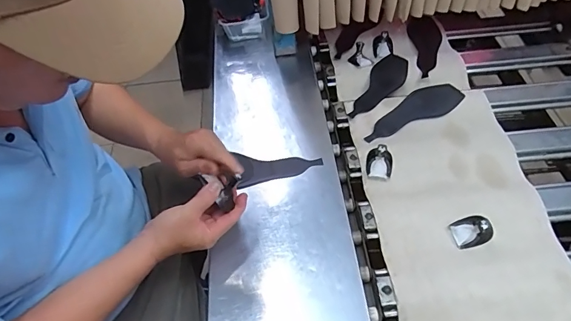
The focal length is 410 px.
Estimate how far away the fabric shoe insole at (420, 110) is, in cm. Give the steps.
Edge pixels: (364, 138), (462, 100)
Physical size ~ 22.6 cm
Size in the image = sqrt((462 - 364)**2 + (138 - 100)**2) = 105 px
Depth = focal length * physical size / size in the image = 410 * 22.6 / 105 = 88.2 cm
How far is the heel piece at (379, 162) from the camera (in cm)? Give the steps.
Edge pixels: (379, 144), (379, 179)
Physical size ~ 6.8 cm
Size in the image = 179 - 144 = 35 px
Depth = focal length * physical size / size in the image = 410 * 6.8 / 35 = 79.7 cm
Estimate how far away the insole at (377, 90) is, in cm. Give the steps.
Edge pixels: (348, 114), (408, 67)
Physical size ~ 17.2 cm
Size in the image = sqrt((408 - 348)**2 + (114 - 67)**2) = 76 px
Depth = focal length * physical size / size in the image = 410 * 17.2 / 76 = 92.8 cm
